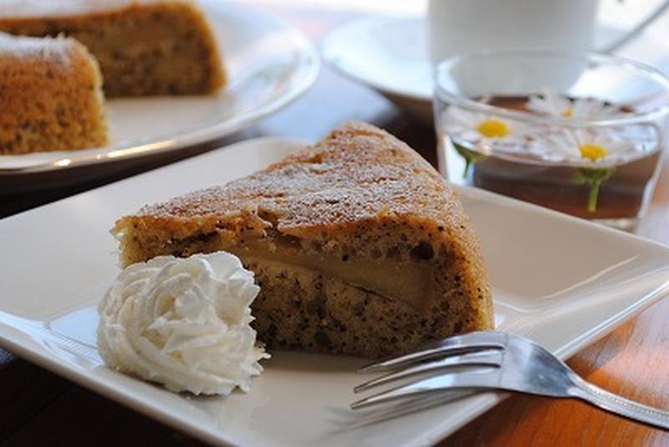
<question>Give the depth of the white daisy flower at (585,147) relative to the camera. Report lengths in centimetres.</question>
<answer>It's 51.0 cm away.</answer>
<question>Kindly provide the distance between the green flower stem at (593,182) and the white daisy flower at (585,147). Report lengths in centimetres.</question>
<answer>Somewhere around 1.3 cm.</answer>
<question>Along the viewing direction, how far away is the green flower stem at (593,182), in centimetres?</question>
<answer>Around 50.4 cm.</answer>
